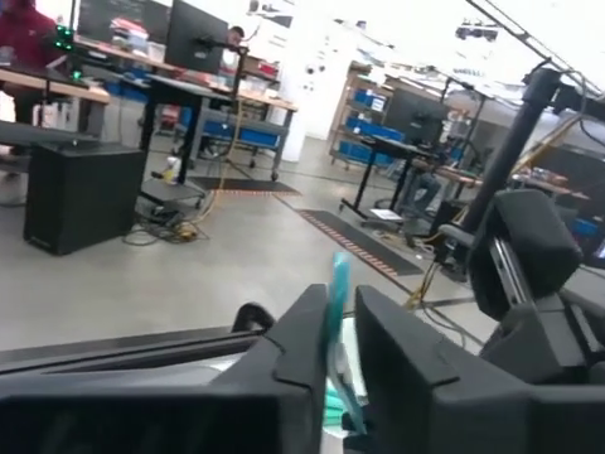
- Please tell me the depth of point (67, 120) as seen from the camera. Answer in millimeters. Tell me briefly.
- Point (67, 120) sits 2738 mm from the camera.
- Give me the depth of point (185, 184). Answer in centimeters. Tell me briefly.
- The depth of point (185, 184) is 364.3 cm.
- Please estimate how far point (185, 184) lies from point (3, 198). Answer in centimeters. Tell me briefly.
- The direct distance between point (185, 184) and point (3, 198) works out to 137.5 cm.
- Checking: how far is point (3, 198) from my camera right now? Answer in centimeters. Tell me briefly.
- The distance between the lens and point (3, 198) is 259.9 cm.
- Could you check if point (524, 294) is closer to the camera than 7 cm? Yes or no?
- No
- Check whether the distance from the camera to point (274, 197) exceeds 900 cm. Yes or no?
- No
